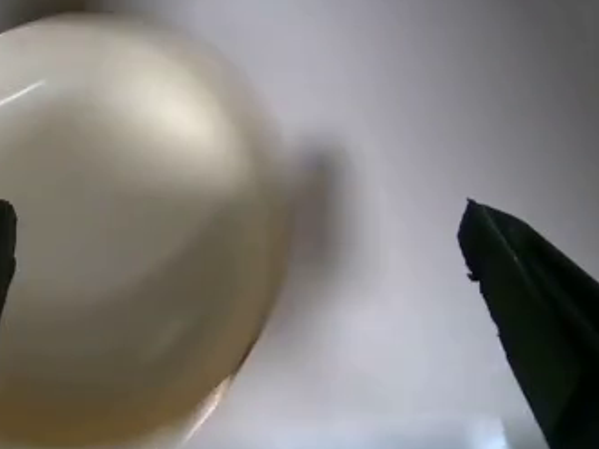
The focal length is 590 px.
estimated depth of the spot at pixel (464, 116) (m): 0.22
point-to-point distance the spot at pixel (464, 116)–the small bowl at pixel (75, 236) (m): 0.14
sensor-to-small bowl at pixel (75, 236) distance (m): 0.20
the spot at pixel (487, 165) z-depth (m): 0.21
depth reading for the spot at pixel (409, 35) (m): 0.23
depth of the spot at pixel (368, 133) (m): 0.22
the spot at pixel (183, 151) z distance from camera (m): 0.21
